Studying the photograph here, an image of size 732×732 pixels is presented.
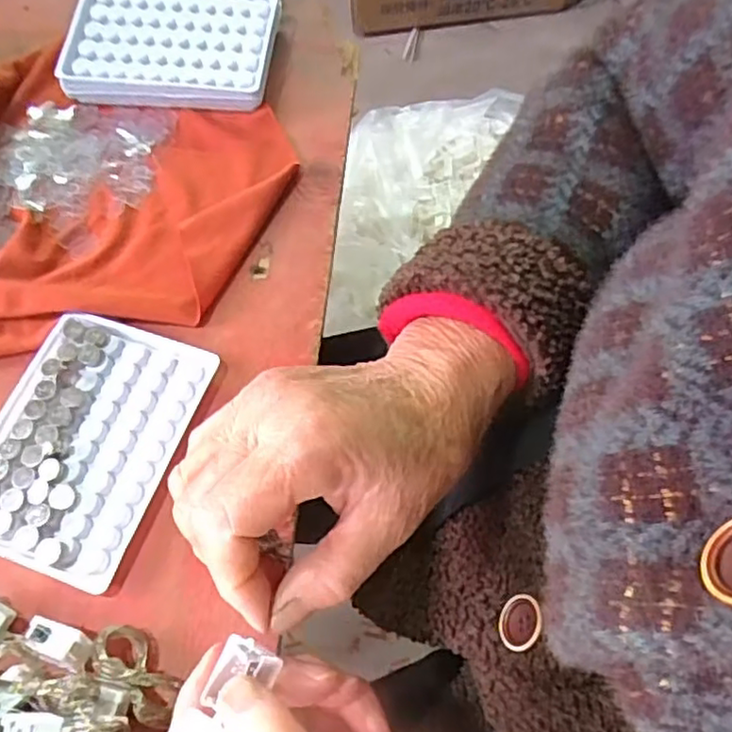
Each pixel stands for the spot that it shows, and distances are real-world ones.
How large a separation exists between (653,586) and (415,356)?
131 millimetres

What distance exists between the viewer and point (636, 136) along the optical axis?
12.14 inches

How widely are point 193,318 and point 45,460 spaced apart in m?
0.106

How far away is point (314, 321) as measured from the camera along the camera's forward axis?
1.175 feet

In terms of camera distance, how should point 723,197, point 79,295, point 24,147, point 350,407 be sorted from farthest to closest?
point 24,147, point 79,295, point 350,407, point 723,197

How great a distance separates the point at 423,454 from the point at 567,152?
0.164m

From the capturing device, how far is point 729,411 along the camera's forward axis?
16.7 centimetres

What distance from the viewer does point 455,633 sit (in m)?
0.301

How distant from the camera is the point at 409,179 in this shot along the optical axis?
0.855 meters

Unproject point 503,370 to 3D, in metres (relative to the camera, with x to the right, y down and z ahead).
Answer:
(0.054, 0.003, 0.269)

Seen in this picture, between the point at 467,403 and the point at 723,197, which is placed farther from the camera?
the point at 467,403

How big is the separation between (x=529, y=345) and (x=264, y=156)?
0.229m

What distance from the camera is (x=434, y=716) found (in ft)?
1.109

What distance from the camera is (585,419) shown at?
213 mm

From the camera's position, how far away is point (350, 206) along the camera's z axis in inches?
31.75

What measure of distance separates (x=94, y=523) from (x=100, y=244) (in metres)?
0.168

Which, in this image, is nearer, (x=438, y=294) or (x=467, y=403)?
(x=467, y=403)

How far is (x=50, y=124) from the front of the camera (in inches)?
16.85

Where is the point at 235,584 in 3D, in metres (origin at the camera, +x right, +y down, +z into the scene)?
(-0.043, 0.071, 0.204)

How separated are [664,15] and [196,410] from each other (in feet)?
0.882

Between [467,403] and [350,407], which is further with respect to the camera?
[467,403]

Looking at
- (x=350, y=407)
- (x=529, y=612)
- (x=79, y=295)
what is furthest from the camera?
(x=79, y=295)

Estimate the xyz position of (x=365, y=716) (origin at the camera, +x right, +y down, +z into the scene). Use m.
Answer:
(-0.001, 0.125, 0.224)
